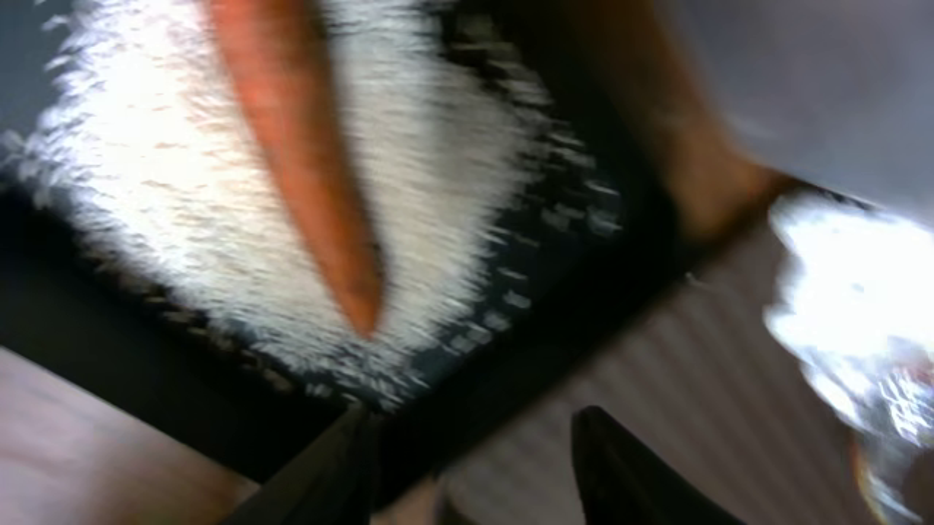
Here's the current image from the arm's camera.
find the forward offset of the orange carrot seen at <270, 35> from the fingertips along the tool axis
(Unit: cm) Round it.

Estimated 9 centimeters.

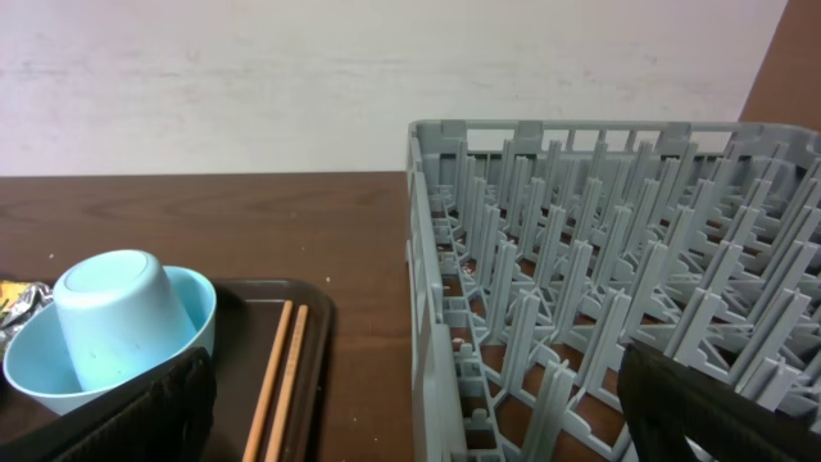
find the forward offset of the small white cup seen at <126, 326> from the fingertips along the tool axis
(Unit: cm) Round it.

Estimated 13 centimeters.

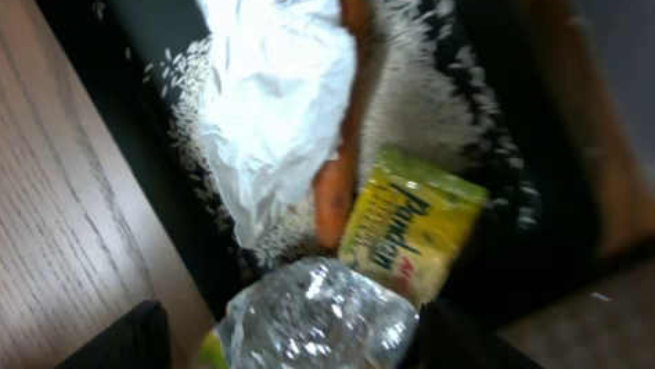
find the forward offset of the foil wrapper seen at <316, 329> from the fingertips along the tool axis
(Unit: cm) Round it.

Estimated 9 centimeters.

